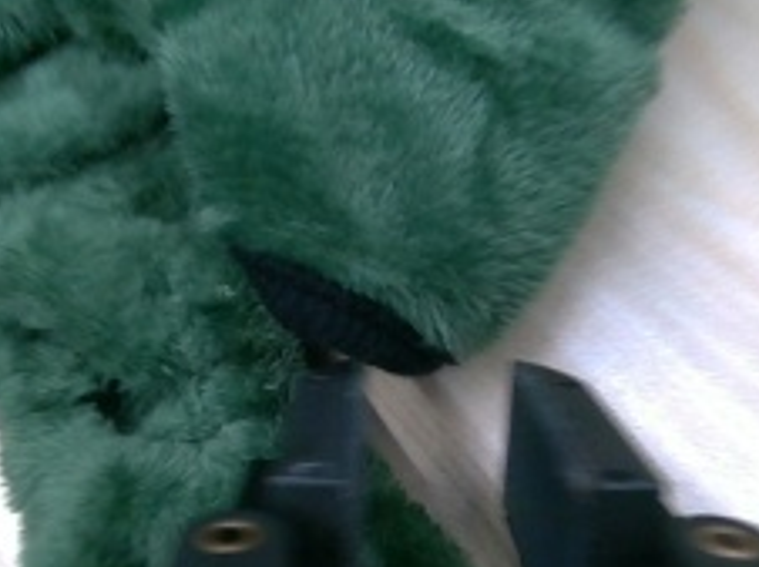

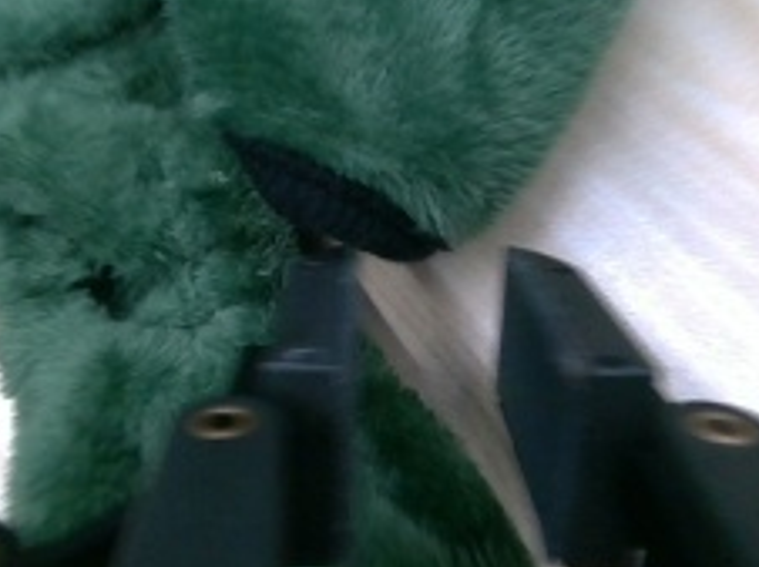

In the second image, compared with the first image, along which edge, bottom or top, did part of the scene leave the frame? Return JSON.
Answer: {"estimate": "top"}
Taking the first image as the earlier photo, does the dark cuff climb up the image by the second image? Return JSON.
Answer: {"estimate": "yes"}
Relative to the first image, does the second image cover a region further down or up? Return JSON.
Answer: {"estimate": "down"}
